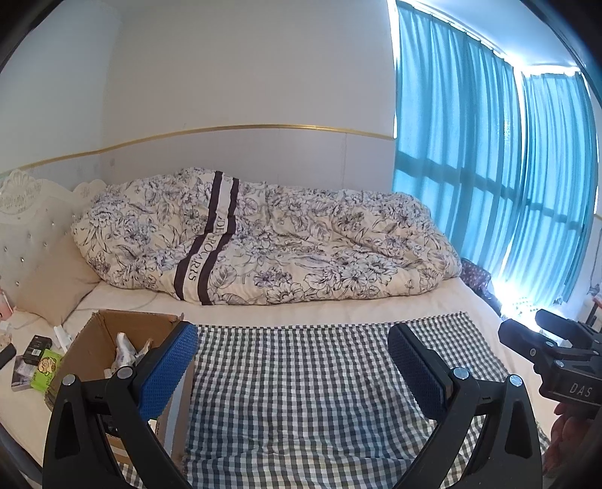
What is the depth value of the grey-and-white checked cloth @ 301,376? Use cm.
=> approximately 45 cm
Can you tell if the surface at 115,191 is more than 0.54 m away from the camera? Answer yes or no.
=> yes
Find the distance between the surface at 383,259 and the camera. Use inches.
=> approximately 29 in
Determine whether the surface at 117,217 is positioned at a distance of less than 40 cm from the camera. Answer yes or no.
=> no
